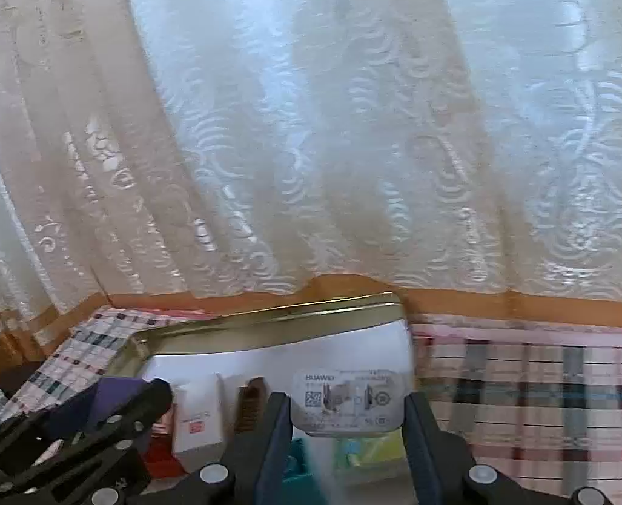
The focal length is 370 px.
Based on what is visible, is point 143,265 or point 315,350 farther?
point 143,265

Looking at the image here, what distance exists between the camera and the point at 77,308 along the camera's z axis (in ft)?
1.956

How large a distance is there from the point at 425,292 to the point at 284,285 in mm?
142

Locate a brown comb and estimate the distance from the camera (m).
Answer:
(253,405), 0.272 m

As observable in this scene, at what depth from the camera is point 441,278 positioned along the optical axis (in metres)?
0.310

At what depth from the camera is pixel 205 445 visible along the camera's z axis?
0.755 feet

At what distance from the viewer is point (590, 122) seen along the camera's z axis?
0.610ft

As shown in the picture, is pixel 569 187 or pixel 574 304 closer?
pixel 569 187

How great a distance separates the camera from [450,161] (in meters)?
0.246

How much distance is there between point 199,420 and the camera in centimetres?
25.5

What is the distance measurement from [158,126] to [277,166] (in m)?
0.129

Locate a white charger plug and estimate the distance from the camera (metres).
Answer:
[348,403], 0.107 metres

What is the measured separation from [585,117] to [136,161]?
40.7cm

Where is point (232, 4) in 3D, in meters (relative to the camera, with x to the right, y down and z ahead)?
(-0.075, -0.228, 0.279)

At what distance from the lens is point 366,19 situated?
0.218 m

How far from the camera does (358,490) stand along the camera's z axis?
195mm

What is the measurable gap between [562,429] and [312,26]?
1.157 feet

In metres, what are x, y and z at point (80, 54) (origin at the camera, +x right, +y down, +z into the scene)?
(-0.278, -0.247, 0.338)

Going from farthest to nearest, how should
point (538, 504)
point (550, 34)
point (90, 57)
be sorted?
point (90, 57) → point (550, 34) → point (538, 504)

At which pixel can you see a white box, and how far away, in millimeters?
[198, 423], 252 millimeters

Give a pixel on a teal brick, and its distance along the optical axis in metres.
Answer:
[303, 468], 0.181 metres
